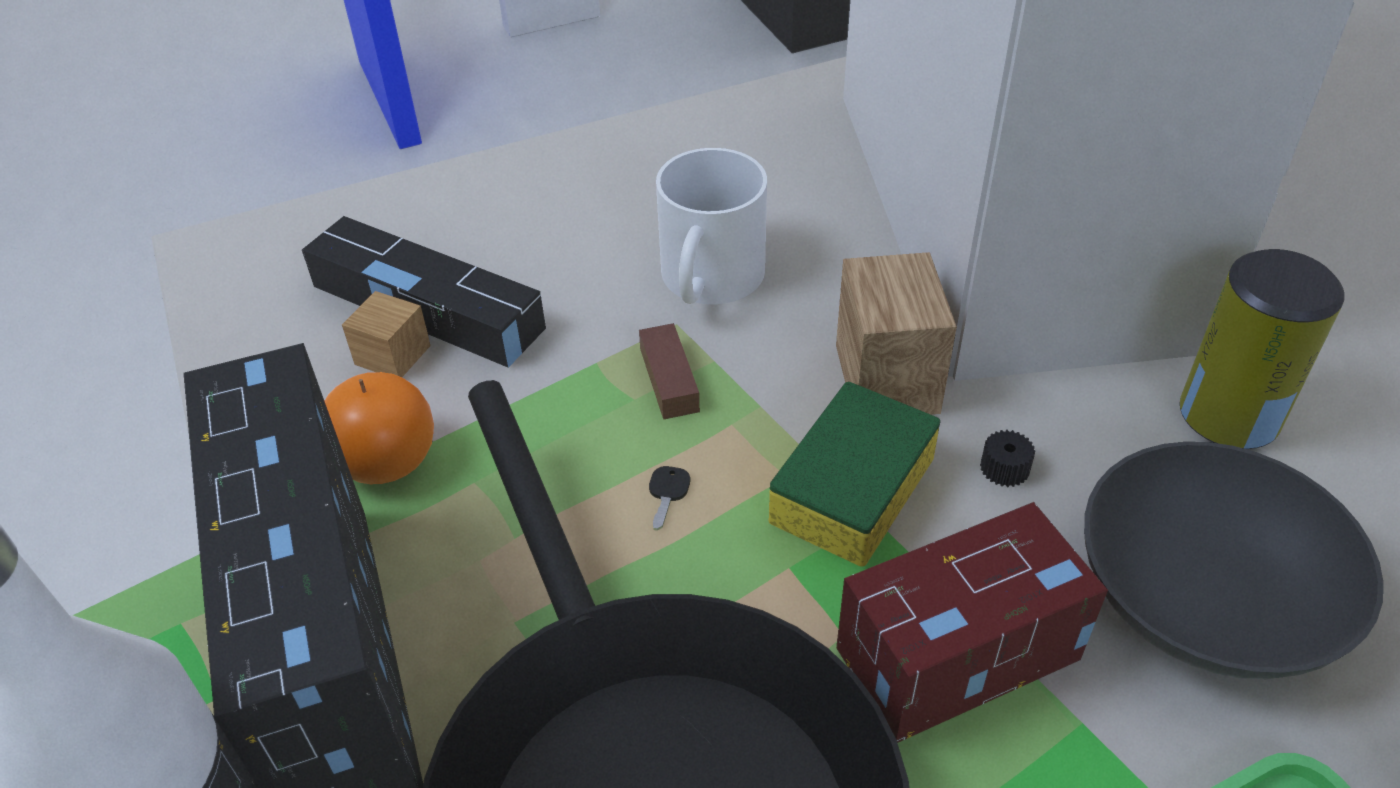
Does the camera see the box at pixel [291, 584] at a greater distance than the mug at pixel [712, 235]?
no

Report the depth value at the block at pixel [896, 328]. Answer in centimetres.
roughly 75.6 cm

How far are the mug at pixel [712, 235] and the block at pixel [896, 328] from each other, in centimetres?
roughly 16.7 cm

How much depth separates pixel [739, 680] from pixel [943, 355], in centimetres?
roughly 10.8 cm

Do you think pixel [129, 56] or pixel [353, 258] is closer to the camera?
pixel [353, 258]

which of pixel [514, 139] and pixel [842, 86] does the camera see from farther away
pixel [514, 139]

